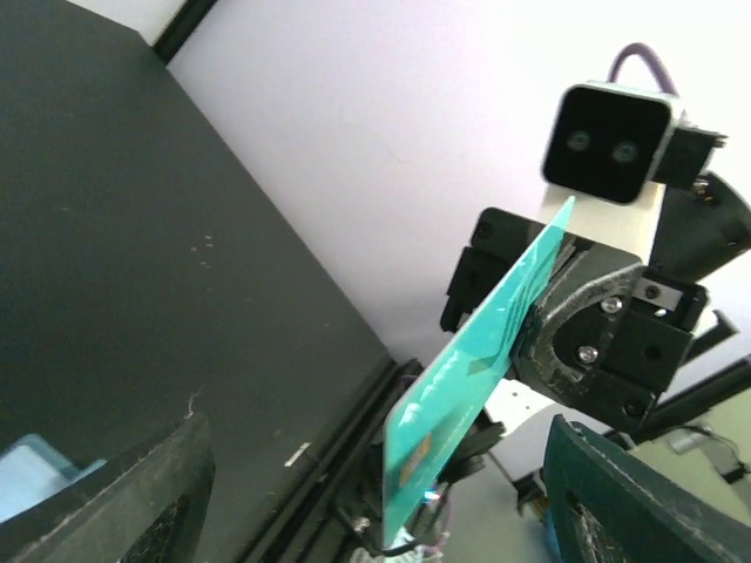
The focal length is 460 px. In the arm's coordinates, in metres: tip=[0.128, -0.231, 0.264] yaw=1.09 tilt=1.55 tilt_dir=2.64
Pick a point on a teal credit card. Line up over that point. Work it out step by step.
Teal credit card: at (426, 425)
Spot straight below the gripper: (379, 444)
Error right in the picture ≈ -0.004 m
Error up in the picture ≈ -0.008 m (measured parallel to the ground, though from here the point appears above the landing spot)
Picture right, in the arm's axes = (cos(yaw), sin(yaw)) = (cos(1.09), sin(1.09)) = (0.462, 0.887)
Picture up, in the arm's axes = (-sin(yaw), cos(yaw)) = (-0.887, 0.462)
Move = error right × picture right + error up × picture up = -0.004 × (0.462, 0.887) + (-0.008) × (-0.887, 0.462) = (0.005, -0.007) m
Target = tip + move = (0.128, -0.231) + (0.005, -0.007) = (0.133, -0.238) m
Distance to move = √(0.005² + (-0.007)²) = 0.009 m
Lined up already (within 0.02 m)? 0.009 < 0.02, so yes
